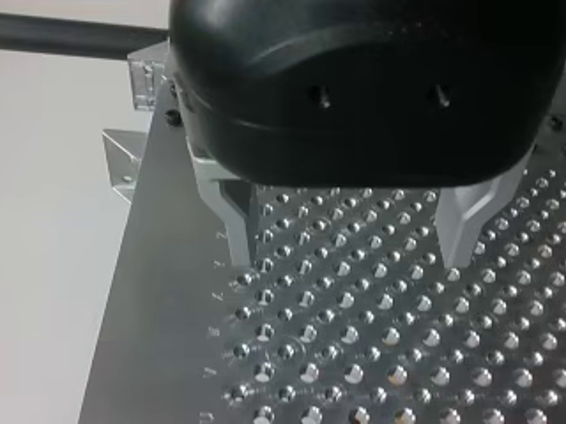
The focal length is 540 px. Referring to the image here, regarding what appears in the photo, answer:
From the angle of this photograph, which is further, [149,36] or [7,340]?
[149,36]

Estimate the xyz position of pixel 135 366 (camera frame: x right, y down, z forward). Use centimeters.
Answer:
(-6.3, 6.6, 23.2)

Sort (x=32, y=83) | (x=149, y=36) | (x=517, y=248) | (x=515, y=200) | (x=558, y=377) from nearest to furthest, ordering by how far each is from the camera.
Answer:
(x=558, y=377), (x=517, y=248), (x=515, y=200), (x=32, y=83), (x=149, y=36)

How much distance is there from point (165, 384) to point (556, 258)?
0.222 meters

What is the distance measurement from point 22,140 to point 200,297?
0.207 m

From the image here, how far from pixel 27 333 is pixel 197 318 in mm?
94

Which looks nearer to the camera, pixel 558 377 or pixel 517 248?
pixel 558 377

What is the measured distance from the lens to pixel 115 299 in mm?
254

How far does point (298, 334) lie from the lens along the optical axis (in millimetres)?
250

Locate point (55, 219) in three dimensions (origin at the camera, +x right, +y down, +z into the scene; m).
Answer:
(-0.137, 0.005, 0.333)

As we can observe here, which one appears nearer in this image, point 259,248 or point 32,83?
point 259,248

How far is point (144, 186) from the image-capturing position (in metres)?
0.306

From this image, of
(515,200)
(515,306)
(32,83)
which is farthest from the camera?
(32,83)

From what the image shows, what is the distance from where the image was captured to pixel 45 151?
37.9cm

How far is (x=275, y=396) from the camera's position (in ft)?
0.747

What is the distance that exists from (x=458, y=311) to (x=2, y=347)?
22.8cm

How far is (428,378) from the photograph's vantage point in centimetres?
24.0

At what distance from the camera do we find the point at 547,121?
39.5 centimetres

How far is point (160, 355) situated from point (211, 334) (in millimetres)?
24

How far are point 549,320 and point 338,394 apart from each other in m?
0.121

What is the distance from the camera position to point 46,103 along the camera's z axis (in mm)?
419

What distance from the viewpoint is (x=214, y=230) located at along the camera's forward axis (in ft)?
0.949

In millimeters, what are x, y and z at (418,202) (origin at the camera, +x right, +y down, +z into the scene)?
(81, -6, 320)
